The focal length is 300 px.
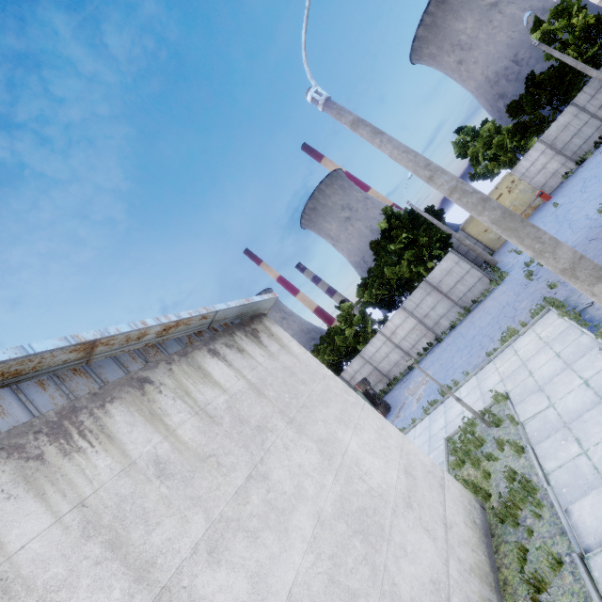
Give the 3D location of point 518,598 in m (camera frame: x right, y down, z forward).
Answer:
(4.09, 5.59, 5.66)

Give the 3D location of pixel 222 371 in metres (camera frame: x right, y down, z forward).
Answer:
(-1.71, 1.52, 6.54)

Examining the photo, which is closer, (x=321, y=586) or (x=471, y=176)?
(x=321, y=586)

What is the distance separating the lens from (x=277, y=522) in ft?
15.4

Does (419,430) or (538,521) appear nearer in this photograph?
(538,521)

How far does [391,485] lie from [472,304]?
19.0 meters

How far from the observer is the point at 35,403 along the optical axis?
4.17m

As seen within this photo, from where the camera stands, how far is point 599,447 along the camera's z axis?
6395 mm

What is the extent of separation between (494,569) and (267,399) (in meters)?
5.97

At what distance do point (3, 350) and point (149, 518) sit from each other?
113 inches

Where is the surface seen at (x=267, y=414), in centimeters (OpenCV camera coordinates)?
(-70, 237, 629)

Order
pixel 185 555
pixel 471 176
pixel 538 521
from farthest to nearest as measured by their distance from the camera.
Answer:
pixel 471 176 → pixel 538 521 → pixel 185 555

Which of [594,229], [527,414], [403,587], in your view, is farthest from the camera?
[594,229]

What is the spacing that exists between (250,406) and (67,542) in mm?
3302

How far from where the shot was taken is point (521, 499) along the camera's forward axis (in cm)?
693

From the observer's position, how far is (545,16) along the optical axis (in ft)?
228

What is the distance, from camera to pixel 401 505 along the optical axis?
6.34 meters

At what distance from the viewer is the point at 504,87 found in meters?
78.0

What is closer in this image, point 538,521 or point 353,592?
point 353,592

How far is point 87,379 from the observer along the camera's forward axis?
15.8 feet

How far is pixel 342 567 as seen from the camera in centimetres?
470

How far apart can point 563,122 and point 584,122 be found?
53.3 inches

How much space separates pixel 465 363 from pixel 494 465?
7.70m
